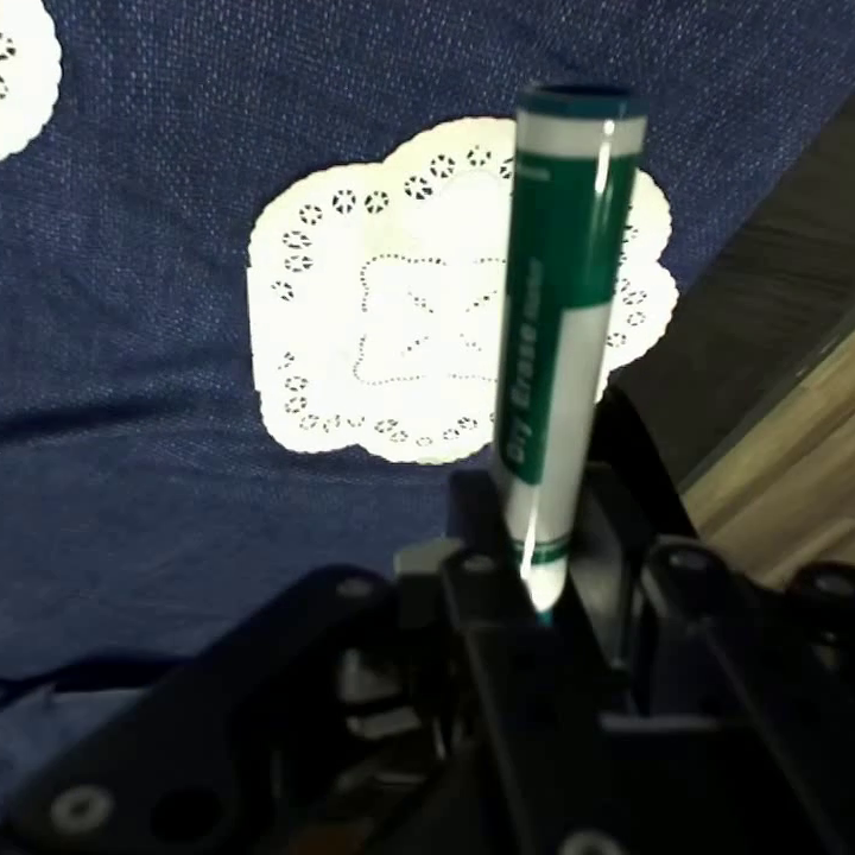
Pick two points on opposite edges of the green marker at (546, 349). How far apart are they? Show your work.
Real size: about 1.7 cm
Edges: (500, 346), (605, 354)
Size in the image = sqrt((605 - 500)^2 + (354 - 346)^2) = 105 px
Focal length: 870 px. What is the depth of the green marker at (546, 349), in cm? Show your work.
Depth = focal length * real size / size in the image = 870 * 1.7 / 105 = 14.1 cm
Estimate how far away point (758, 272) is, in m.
1.701
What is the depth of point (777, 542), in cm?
258.6
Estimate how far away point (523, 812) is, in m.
0.073
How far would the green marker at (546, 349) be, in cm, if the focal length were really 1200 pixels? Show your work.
Depth = focal length * real size / size in the image = 1200 * 1.7 / 105 = 19.4 cm
